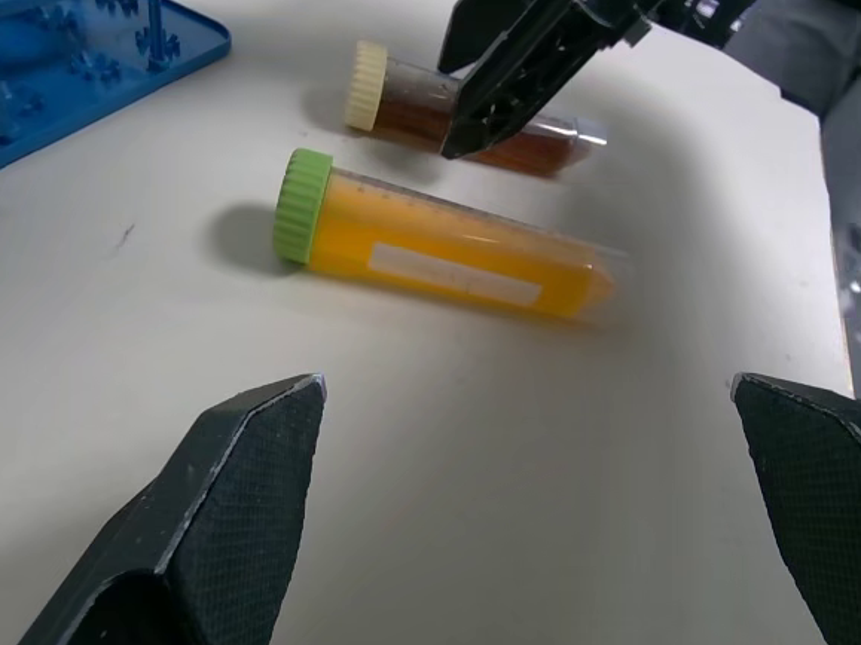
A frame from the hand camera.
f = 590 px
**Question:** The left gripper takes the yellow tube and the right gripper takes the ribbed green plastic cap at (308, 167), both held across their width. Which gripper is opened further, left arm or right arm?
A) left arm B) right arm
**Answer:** A)

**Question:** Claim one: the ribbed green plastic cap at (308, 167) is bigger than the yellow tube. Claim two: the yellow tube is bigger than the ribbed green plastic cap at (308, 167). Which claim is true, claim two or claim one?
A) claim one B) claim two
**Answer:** B)

